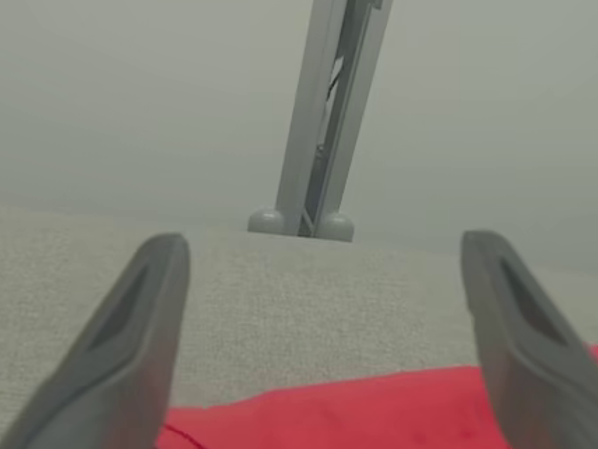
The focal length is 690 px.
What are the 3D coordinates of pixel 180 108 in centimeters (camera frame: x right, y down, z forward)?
(-11.5, -11.4, 67.6)

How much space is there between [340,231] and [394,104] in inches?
6.15

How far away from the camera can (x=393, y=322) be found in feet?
1.21

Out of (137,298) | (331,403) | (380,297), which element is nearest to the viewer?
(137,298)

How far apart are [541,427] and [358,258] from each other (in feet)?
1.20

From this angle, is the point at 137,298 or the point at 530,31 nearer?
the point at 137,298

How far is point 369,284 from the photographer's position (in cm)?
40.7

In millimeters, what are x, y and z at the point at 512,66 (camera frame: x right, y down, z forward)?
(217, -162, 686)

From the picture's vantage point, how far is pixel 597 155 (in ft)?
2.43

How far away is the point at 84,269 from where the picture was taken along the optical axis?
370mm

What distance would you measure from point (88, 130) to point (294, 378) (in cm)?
45.4

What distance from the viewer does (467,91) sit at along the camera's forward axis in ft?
2.29

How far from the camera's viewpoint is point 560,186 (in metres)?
0.76

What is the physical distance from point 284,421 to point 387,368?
0.08 metres

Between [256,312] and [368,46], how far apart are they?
39.4cm

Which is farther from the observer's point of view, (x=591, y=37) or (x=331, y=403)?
(x=591, y=37)

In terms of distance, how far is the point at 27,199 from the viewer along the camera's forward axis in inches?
27.89

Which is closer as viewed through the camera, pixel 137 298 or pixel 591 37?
pixel 137 298

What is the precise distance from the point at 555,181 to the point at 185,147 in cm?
40.6

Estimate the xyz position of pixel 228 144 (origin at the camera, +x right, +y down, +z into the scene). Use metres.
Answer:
(-0.071, -0.081, 0.701)

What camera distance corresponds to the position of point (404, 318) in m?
0.37

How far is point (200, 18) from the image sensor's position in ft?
2.08

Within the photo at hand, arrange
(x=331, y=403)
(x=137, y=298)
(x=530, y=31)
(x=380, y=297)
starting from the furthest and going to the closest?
(x=530, y=31)
(x=380, y=297)
(x=331, y=403)
(x=137, y=298)
